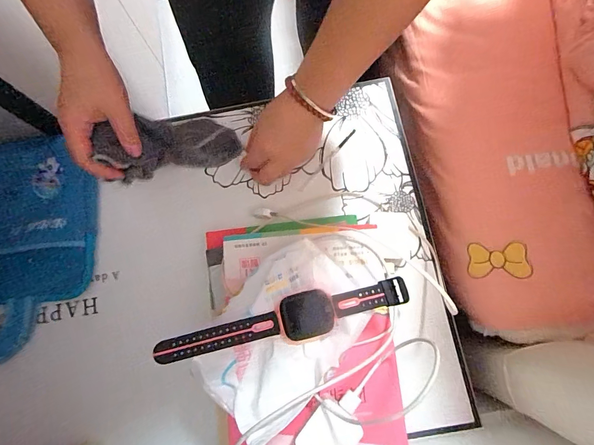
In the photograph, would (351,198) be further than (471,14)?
No

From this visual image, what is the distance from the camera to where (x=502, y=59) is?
0.473 metres

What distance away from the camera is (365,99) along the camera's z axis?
46.7cm

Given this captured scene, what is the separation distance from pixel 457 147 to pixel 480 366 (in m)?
0.275

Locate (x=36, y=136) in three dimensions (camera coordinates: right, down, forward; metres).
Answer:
(-0.333, -0.109, 0.429)

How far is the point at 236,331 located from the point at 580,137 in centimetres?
46.0

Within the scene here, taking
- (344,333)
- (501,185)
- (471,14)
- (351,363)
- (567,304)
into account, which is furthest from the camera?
(471,14)

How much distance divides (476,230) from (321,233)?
20.6 cm

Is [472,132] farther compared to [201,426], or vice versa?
[472,132]

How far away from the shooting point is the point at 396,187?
1.444 ft

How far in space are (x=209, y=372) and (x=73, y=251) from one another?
26.4cm

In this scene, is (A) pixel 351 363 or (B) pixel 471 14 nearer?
(A) pixel 351 363

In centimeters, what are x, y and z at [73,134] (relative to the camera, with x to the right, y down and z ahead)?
(-22.1, -8.6, 33.1)

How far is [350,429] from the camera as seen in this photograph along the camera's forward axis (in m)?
0.310

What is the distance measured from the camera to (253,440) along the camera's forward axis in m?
0.247

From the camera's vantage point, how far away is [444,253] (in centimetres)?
45.4

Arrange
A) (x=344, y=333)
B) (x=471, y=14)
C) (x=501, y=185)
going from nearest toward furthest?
(x=344, y=333), (x=501, y=185), (x=471, y=14)

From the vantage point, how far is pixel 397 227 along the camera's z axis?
43.0cm

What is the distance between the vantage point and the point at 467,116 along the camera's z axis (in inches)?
18.22

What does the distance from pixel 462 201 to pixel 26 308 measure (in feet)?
1.845

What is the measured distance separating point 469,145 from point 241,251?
0.328 meters

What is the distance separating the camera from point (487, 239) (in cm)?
42.4

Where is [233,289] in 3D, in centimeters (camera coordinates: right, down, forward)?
(-6.7, 7.1, 35.9)
